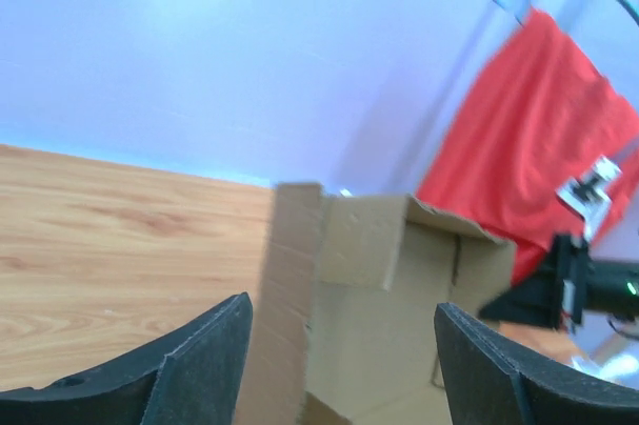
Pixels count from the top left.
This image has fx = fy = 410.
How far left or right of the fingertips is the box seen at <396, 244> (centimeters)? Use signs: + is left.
-3.0

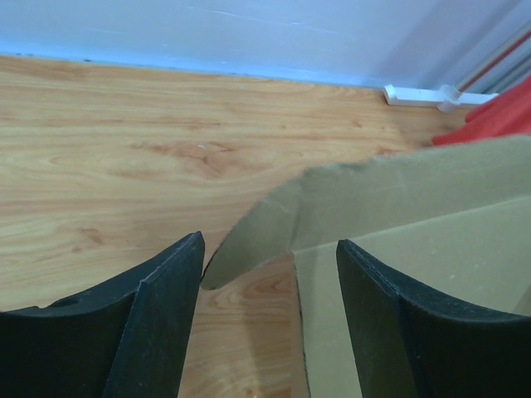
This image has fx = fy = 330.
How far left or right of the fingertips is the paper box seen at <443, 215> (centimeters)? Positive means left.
-11.1

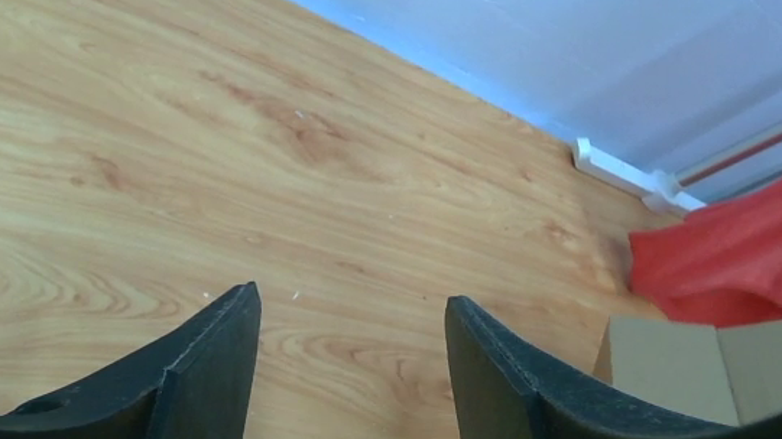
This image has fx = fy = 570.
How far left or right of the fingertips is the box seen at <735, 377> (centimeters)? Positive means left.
-22.4

